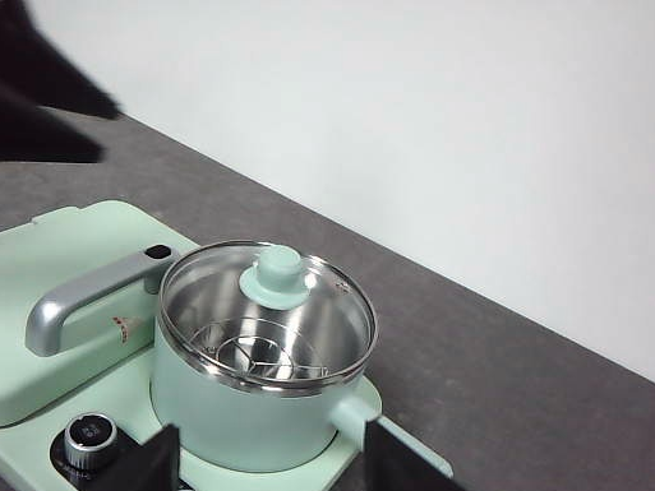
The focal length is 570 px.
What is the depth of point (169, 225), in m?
0.743
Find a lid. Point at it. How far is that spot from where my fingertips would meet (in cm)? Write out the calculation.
Where the fingertips would meet: at (275, 442), depth ~ 12.3 cm
Lid: at (253, 337), depth ~ 45.5 cm
Forward = object depth - fingertip depth = 45.5 - 12.3 = 33.2 cm
Right of the fingertips ~ -1.5 cm
Down from the fingertips ~ -0.3 cm
Straight-line distance = sqrt(forward**2 + right**2 + down**2) = sqrt(33.2**2 + (-1.5)**2 + (-0.3)**2) = 33.2 cm
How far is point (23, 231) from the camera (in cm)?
52.4
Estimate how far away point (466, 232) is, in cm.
73.9
